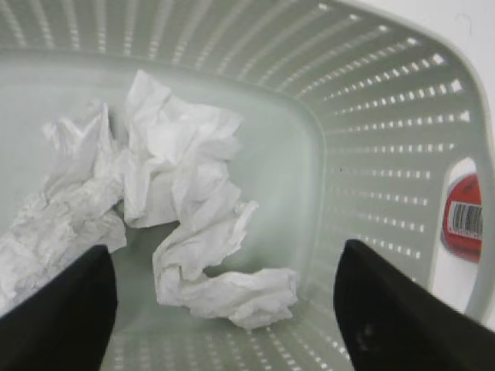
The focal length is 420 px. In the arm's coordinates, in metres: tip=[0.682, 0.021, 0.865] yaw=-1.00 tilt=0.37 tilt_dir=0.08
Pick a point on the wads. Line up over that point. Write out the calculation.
Wads: at (187, 206)
Going straight down, the gripper lands at: (196, 227)
Offset right in the picture ≈ -0.004 m
Offset up in the picture ≈ 0.011 m
Picture right, in the arm's axes = (cos(yaw), sin(yaw)) = (cos(-1.00), sin(-1.00)) = (0.540, -0.841)
Picture up, in the arm's axes = (-sin(yaw), cos(yaw)) = (0.841, 0.540)
Move = offset right * picture right + offset up * picture up = -0.004 * (0.540, -0.841) + 0.011 * (0.841, 0.540) = (0.007, 0.009) m
New position = tip + move = (0.682, 0.021) + (0.007, 0.009) = (0.689, 0.030) m
Distance to move = sqrt(0.007^2 + 0.009^2) = 0.011 m
Already lined up (within 0.02 m)? 0.011 < 0.02, so yes
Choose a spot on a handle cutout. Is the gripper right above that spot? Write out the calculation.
Handle cutout: at (466, 218)
Going straight down, the gripper lands at: (196, 227)
Offset right in the picture ≈ 0.147 m
Offset up in the picture ≈ -0.002 m
Picture right, in the arm's axes = (cos(yaw), sin(yaw)) = (cos(-1.00), sin(-1.00)) = (0.540, -0.841)
Picture up, in the arm's axes = (-sin(yaw), cos(yaw)) = (0.841, 0.540)
Move = offset right * picture right + offset up * picture up = 0.147 * (0.540, -0.841) + (-0.002) * (0.841, 0.540) = (0.078, -0.125) m
New position = tip + move = (0.682, 0.021) + (0.078, -0.125) = (0.760, -0.104) m
Distance to move = sqrt(0.078^2 + (-0.125)^2) = 0.147 m
Lined up (within 0.02 m)? 0.147 >= 0.02, so no
